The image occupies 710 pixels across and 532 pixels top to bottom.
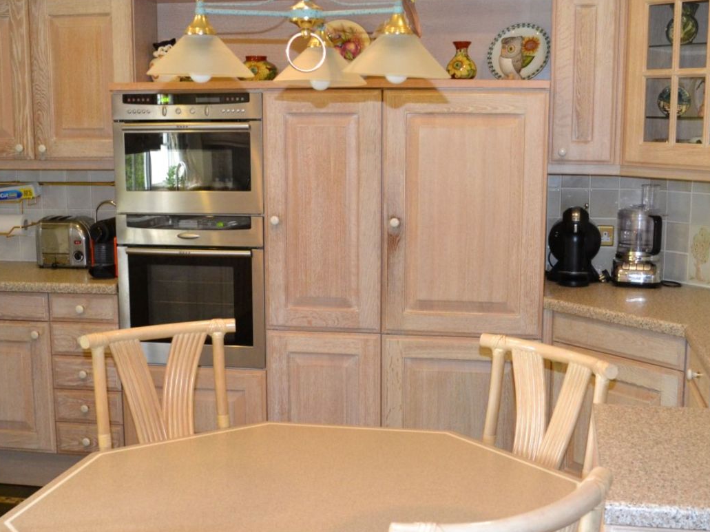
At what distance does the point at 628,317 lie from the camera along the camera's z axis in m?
3.41

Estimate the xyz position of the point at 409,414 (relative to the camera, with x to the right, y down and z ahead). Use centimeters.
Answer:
(20, 56, 389)

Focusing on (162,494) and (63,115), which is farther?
(63,115)

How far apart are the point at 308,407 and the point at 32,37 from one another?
1.86m

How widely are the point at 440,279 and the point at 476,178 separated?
386 mm

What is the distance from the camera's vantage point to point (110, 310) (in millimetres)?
4094

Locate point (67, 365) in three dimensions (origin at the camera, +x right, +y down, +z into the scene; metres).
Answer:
(-1.14, 0.40, 4.14)

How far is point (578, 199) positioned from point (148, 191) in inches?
67.4

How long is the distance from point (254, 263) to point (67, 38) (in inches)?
48.2

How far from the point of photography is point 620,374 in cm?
354

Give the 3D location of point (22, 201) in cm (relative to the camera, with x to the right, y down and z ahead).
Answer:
(-150, -29, 475)

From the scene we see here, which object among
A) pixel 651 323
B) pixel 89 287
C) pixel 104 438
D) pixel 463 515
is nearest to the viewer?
pixel 463 515

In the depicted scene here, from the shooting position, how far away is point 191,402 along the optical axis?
280 cm

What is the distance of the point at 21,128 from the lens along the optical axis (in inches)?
170

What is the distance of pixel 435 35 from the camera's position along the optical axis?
4.26m

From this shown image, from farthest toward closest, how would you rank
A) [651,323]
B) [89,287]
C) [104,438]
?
1. [89,287]
2. [651,323]
3. [104,438]

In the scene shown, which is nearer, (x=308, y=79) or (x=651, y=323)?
(x=308, y=79)

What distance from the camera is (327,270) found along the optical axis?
389 centimetres

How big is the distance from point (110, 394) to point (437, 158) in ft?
5.28

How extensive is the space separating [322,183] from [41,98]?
1.29m

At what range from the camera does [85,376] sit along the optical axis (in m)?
4.13

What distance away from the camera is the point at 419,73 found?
1.94 metres

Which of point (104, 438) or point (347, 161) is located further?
point (347, 161)
